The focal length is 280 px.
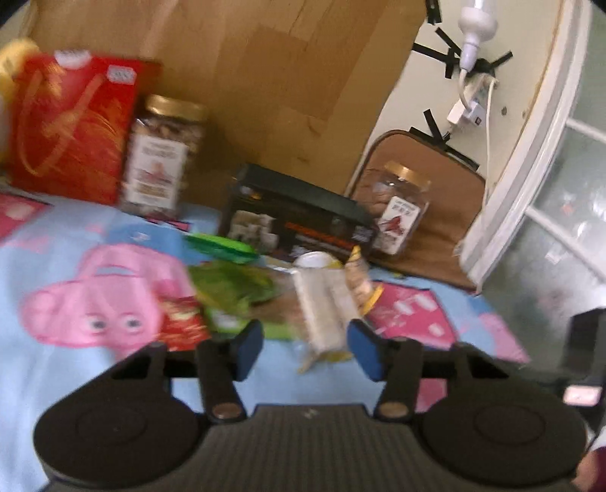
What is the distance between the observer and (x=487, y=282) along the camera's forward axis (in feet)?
2.059

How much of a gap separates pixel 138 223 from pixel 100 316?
0.157 metres

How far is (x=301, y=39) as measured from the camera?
348 mm

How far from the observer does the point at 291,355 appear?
0.760 ft

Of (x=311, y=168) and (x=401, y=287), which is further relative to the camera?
(x=311, y=168)

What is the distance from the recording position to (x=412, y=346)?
0.091m

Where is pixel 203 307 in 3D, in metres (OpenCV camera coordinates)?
(-0.086, 0.039, 0.214)

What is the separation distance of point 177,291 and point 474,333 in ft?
1.410

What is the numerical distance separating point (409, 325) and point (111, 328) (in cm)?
33.0

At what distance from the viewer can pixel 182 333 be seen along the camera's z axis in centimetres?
18.1

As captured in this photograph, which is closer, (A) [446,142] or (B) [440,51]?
(B) [440,51]

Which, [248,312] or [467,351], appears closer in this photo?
[467,351]

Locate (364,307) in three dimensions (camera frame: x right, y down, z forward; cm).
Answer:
(5.4, 4.6, 27.0)

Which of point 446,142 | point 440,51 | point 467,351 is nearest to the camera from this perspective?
point 467,351

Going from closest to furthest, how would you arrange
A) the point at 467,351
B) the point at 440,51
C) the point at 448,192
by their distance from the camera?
the point at 467,351, the point at 440,51, the point at 448,192

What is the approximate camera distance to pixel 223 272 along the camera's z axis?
0.774ft

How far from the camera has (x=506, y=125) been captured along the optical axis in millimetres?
521

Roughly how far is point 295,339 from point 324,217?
15.8 centimetres

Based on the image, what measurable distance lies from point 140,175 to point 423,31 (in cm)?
54.0

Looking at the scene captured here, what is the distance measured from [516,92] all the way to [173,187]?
782 millimetres

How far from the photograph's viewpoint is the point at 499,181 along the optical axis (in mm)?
607

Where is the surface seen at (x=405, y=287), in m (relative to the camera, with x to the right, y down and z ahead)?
(0.154, 0.045, 0.435)

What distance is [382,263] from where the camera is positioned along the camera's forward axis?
0.470m
